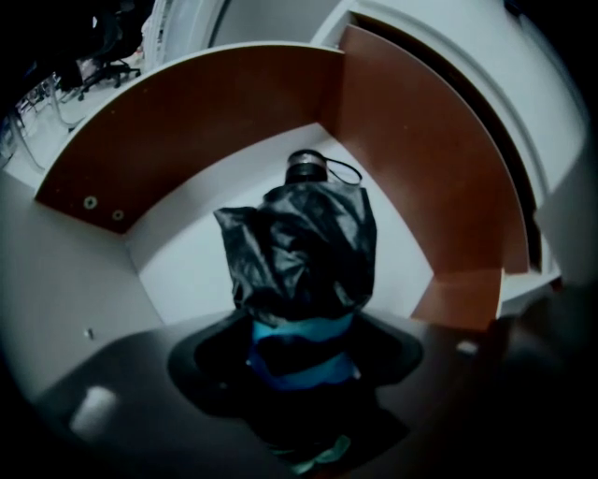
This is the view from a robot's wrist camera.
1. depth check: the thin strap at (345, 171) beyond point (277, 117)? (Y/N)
Y
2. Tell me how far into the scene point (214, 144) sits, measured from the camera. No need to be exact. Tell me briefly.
Roughly 10 cm.
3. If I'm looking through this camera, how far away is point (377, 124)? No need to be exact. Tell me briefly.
Estimated at 11 cm.
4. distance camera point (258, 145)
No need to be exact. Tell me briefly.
Roughly 13 cm from the viewpoint.
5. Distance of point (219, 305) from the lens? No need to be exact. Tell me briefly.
I'd say 10 cm.
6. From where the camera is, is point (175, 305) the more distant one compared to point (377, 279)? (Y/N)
N
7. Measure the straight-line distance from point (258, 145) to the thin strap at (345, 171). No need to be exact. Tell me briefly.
Just about 10 cm.
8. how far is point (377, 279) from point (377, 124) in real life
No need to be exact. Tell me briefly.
The distance is about 16 cm.
